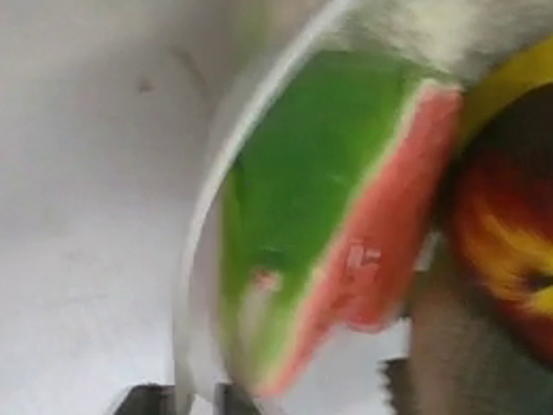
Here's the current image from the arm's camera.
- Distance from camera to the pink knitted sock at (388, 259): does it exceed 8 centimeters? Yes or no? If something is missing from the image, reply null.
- null
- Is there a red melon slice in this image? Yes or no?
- Yes.
